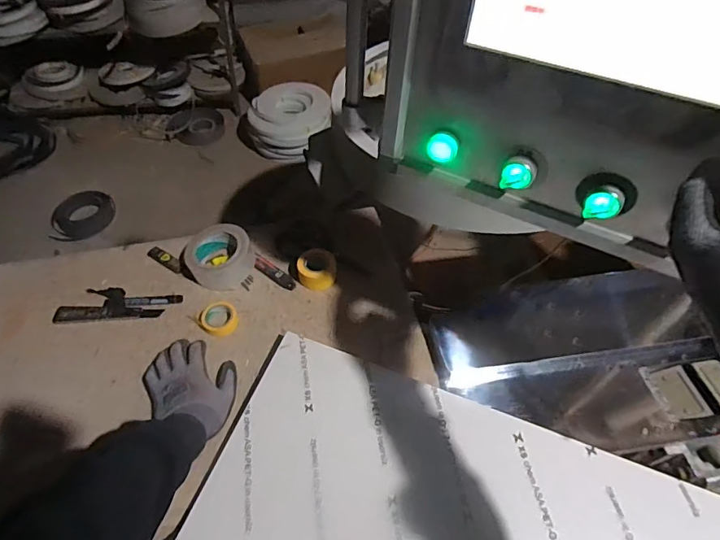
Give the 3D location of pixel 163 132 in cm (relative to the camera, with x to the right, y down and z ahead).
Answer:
(-108.8, -76.3, 249.2)

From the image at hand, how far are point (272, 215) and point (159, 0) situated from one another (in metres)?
1.212

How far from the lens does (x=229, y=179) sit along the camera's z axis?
225.0cm

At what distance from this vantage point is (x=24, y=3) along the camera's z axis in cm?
202.4

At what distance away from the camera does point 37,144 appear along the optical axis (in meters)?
2.287

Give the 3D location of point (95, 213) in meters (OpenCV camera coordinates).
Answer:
(-1.272, -0.272, 2.135)

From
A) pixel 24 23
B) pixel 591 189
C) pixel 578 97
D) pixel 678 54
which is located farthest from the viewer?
pixel 24 23

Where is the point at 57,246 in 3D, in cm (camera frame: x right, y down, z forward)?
(-136.1, -10.4, 198.0)

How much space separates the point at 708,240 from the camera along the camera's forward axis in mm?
301

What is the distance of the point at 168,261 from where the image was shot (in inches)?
32.56

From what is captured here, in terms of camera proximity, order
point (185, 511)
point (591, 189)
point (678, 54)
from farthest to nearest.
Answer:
point (185, 511) → point (591, 189) → point (678, 54)

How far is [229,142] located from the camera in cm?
247.2

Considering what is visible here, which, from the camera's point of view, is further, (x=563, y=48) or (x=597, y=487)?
(x=597, y=487)

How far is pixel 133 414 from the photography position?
63.9 cm

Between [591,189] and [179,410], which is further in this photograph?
[179,410]

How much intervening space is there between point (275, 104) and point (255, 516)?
2.202m

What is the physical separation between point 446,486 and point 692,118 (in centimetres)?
45.9

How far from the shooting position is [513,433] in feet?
2.087

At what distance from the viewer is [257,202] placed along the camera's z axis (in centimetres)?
234.1

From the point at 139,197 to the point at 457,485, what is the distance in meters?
2.127

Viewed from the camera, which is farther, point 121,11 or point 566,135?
point 121,11

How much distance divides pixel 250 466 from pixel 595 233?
48.1 centimetres

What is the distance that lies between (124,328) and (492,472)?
23.29 inches
